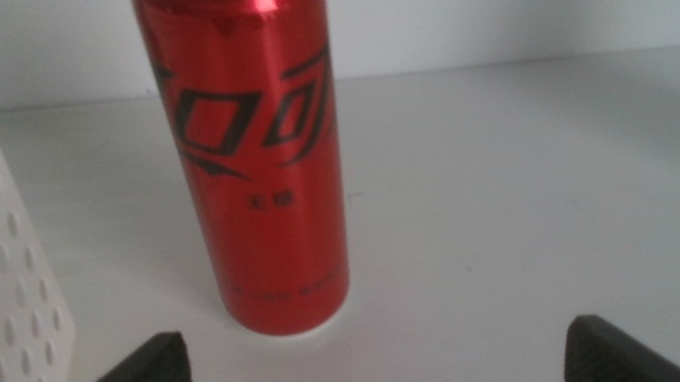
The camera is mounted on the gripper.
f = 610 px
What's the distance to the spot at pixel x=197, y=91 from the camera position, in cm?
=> 18.2 cm
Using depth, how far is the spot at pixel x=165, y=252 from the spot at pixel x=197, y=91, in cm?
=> 14.1 cm
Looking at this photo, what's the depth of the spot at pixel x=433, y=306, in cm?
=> 26.6 cm
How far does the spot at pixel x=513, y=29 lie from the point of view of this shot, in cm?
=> 41.4 cm
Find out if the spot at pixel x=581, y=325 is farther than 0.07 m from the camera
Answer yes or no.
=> Yes
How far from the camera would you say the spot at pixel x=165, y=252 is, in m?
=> 0.302 m
